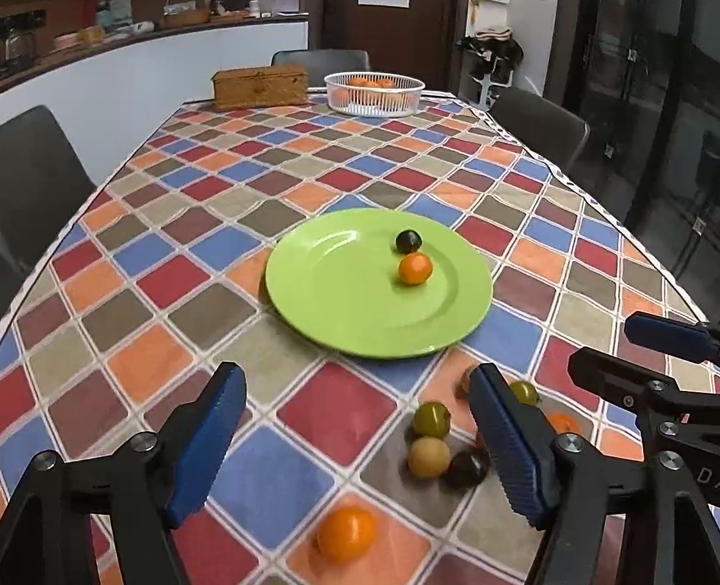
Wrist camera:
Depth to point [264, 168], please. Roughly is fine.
58 cm.
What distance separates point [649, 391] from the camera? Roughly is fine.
10 cm.
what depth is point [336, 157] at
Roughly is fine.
62 cm.
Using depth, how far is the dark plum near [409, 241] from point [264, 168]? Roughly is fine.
31 cm.
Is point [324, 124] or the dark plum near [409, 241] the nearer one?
The dark plum near [409, 241].
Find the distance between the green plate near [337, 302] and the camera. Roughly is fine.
35 cm.
